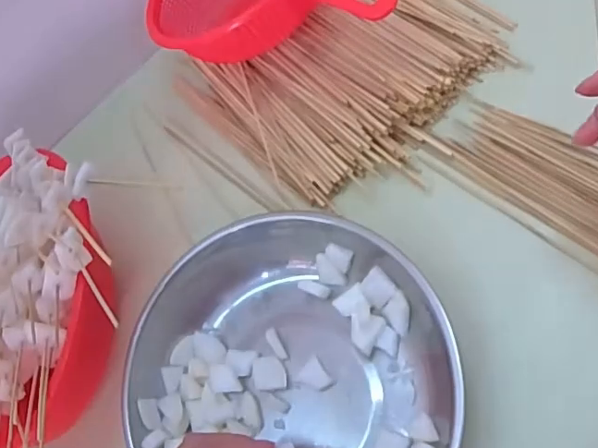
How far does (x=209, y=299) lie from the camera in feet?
1.37

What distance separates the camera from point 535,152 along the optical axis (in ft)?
1.29

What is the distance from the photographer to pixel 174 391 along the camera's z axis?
407 mm

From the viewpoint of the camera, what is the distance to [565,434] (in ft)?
1.01

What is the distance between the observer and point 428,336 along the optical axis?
1.142 ft

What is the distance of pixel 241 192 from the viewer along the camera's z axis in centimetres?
46.9

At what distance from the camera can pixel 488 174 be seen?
39.8 cm
